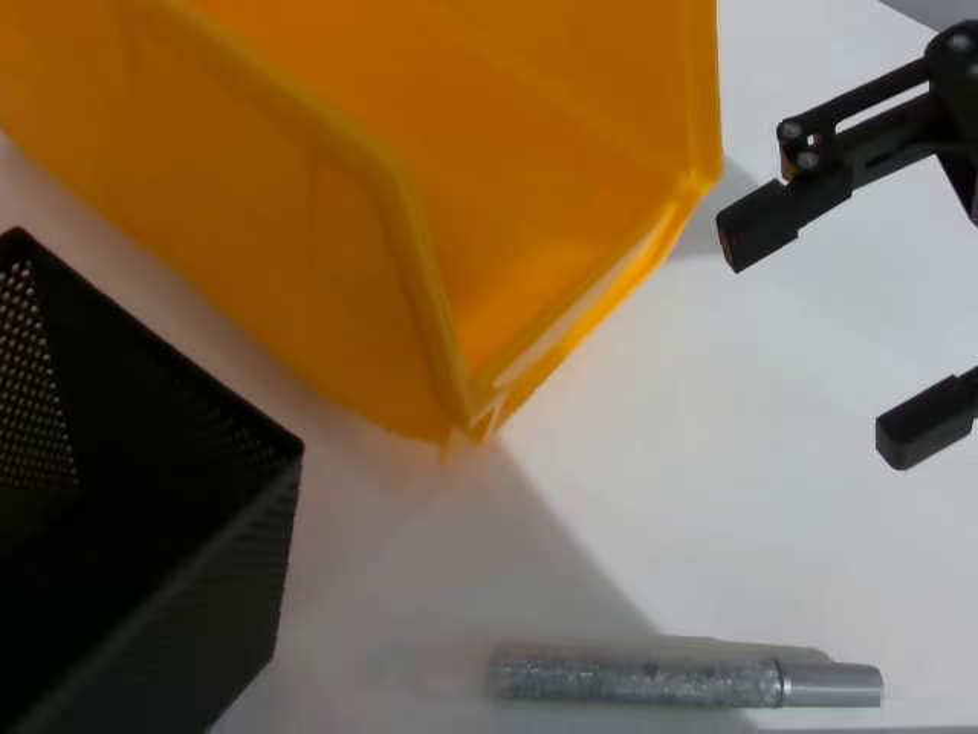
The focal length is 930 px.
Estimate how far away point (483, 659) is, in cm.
25.7
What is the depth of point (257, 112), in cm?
21.0
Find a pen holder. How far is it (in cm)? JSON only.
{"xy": [124, 522], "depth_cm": 24.8}
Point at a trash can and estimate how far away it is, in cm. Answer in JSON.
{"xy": [384, 201], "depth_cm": 19.5}
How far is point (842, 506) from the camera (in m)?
0.313
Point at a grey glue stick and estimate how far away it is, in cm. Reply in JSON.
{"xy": [680, 676], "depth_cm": 25.3}
